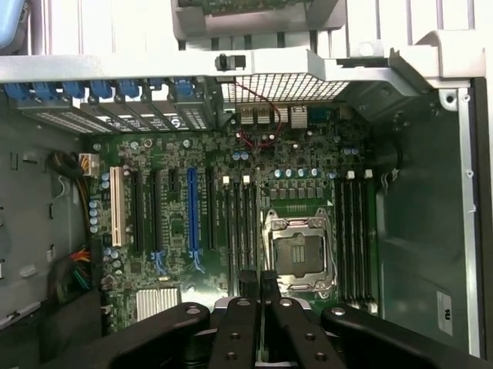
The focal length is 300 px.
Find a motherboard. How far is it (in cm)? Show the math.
Position in the image: (194, 209)
Opposite edges: (91, 229), (374, 205)
Size in pixels = sqrt((374 - 91)^2 + (229 - 205)^2) = 284 px
True size: about 31.8 cm
Depth = focal length * true size / size in pixels = 300 * 31.8 / 284 = 33.6 cm
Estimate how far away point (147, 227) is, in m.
0.340
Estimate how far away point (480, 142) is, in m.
0.198
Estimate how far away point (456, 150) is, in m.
0.204
